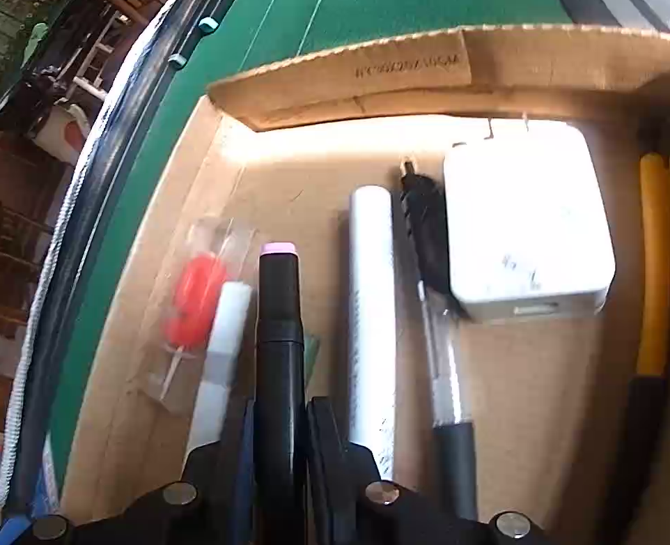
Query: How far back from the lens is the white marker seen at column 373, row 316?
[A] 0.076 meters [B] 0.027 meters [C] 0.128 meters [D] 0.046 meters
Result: C
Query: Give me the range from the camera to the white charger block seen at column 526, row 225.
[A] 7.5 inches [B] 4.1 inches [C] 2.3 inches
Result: B
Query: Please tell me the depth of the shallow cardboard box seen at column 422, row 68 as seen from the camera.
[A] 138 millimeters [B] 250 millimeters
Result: A
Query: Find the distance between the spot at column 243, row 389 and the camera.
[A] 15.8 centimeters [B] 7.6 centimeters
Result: A
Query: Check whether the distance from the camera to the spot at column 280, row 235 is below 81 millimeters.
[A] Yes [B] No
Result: B
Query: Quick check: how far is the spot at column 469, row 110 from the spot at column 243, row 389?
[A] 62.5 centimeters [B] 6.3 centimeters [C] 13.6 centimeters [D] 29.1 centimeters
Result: C
